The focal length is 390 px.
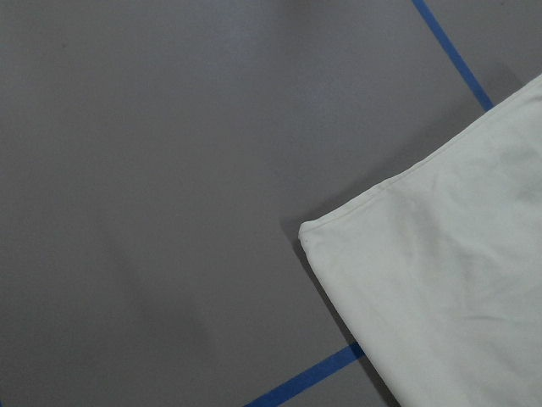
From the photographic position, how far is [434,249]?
0.281 meters

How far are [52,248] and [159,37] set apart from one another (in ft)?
0.558

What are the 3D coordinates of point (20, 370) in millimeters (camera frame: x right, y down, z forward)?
(-149, 98, 233)

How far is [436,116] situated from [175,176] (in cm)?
20.4

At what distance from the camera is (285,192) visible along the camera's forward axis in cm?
27.8

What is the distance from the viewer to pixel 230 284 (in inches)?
10.18

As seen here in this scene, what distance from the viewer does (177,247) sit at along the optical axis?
261mm

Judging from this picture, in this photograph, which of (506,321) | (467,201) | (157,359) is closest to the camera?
(157,359)

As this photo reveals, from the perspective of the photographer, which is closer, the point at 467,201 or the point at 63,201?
the point at 63,201

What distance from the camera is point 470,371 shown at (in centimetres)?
25.8

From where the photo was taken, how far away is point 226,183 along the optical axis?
0.903 feet

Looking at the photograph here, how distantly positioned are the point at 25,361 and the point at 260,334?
0.142m

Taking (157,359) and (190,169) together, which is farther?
(190,169)

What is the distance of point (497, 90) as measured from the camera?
1.054ft

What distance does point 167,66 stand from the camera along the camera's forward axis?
0.961ft

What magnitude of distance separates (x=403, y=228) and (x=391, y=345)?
80mm

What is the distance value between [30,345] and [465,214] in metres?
0.304

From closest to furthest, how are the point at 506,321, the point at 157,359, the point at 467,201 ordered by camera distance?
the point at 157,359 < the point at 506,321 < the point at 467,201

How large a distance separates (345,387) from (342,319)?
0.138 feet

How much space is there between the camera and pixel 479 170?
0.299m

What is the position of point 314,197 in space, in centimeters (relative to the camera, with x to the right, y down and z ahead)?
(3.1, -0.6, 28.0)

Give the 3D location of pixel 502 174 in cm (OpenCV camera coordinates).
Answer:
(17.7, -2.4, 30.0)

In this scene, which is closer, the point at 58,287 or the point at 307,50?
the point at 58,287
